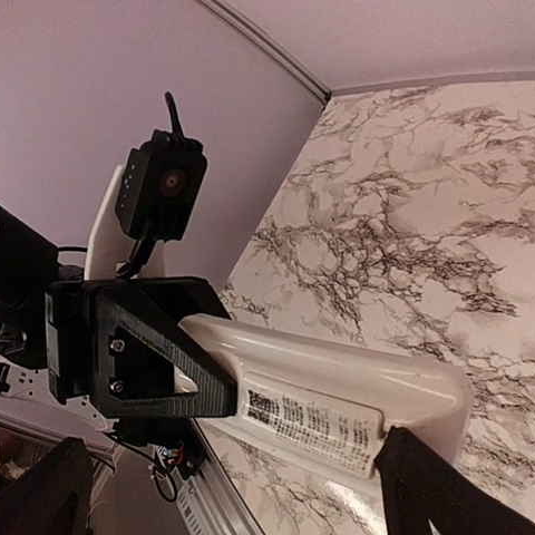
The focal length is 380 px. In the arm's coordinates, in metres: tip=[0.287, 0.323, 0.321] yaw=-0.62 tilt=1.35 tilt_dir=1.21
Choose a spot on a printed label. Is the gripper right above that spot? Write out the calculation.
Printed label: pixel (310, 421)
Spot straight below the gripper: (319, 470)
Gap right in the picture ≈ 0.005 m, ignoring height (the point only appears left of the landing spot because of the viewpoint)
Gap up in the picture ≈ 0.014 m
Picture right, in the arm's axes = (cos(yaw), sin(yaw)) = (cos(-0.62), sin(-0.62)) = (0.814, -0.581)
Picture up, in the arm's axes = (-sin(yaw), cos(yaw)) = (0.581, 0.814)
Move = gap right × picture right + gap up × picture up = 0.005 × (0.814, -0.581) + 0.014 × (0.581, 0.814) = (0.012, 0.008) m
Goal = tip + move = (0.287, 0.323) + (0.012, 0.008) = (0.299, 0.331) m
Distance to move = √(0.012² + 0.008²) = 0.014 m
Lined up (within 0.02 m)? 0.014 < 0.02, so yes
